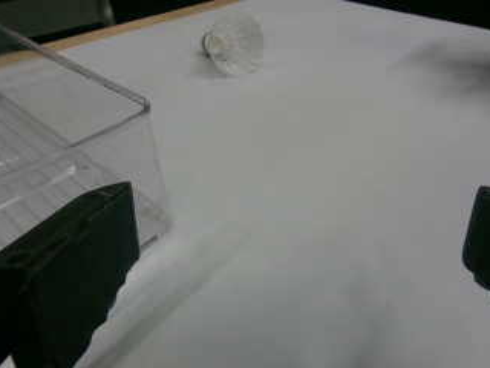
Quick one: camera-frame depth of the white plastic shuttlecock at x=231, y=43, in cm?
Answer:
Roughly 36.7 cm.
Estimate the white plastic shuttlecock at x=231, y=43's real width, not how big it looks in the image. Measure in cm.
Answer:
6.4 cm or so.
